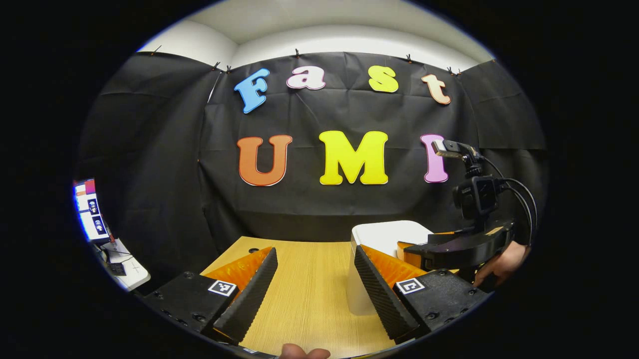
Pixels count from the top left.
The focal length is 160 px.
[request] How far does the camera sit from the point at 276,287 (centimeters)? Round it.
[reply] 41 centimeters.
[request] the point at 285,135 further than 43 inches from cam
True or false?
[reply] False.
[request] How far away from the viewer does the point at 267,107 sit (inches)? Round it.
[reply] 28 inches.
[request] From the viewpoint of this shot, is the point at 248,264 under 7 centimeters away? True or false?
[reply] False.
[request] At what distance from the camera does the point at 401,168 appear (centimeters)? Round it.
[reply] 74 centimeters.
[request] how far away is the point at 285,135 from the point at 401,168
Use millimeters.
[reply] 618 millimeters.
